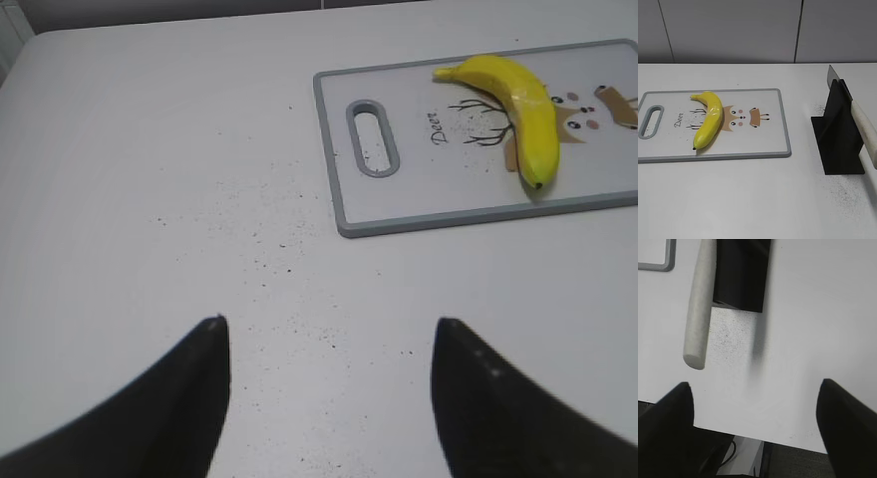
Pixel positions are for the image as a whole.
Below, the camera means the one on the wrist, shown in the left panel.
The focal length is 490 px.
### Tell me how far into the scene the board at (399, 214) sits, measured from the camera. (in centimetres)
The camera is 41.7 centimetres from the board at (399, 214).

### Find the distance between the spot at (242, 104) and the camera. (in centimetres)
Estimated at 52.4 centimetres.

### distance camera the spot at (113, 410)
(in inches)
3.1 inches, roughly.

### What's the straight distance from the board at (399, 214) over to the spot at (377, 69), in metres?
0.207 metres

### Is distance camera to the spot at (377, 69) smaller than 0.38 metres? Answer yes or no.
No

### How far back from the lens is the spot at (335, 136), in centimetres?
Close to 48.2 centimetres.

